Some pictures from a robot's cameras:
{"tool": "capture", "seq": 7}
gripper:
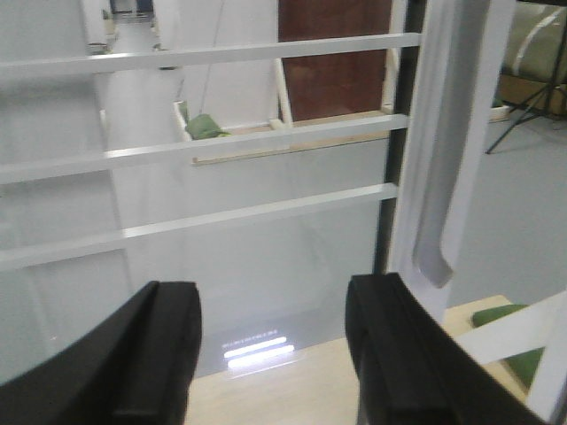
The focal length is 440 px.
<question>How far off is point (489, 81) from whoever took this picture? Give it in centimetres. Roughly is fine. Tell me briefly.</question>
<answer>Around 35 cm.</answer>
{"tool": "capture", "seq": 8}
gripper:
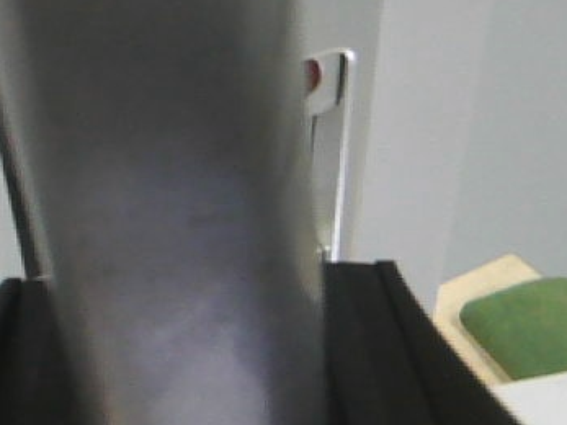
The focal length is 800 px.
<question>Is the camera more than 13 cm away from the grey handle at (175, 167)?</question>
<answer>no</answer>
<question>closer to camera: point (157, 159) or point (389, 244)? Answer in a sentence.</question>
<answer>It looks like point (157, 159) is nearer.</answer>
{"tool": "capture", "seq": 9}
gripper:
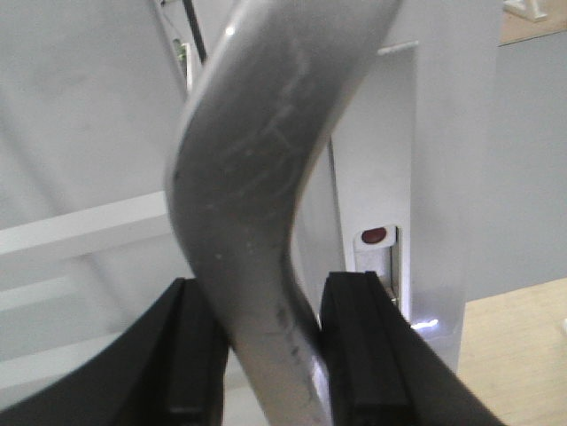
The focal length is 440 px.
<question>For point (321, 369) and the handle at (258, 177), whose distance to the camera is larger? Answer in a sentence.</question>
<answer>My answer is point (321, 369).</answer>
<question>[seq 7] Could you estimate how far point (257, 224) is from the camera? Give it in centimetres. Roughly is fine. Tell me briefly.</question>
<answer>47 cm.</answer>
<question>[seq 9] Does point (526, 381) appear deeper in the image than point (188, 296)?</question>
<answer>yes</answer>
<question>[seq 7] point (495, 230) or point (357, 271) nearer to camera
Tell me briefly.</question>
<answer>Should be point (357, 271).</answer>
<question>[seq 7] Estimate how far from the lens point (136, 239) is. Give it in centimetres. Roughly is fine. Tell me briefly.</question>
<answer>36 cm, roughly.</answer>
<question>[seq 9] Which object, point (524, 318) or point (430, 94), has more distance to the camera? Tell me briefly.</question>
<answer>point (524, 318)</answer>
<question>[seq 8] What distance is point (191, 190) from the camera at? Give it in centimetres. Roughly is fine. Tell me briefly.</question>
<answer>Looks like 7 cm.</answer>
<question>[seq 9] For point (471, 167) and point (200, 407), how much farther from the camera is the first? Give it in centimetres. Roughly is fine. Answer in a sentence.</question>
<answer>Depth difference is 14 cm.</answer>
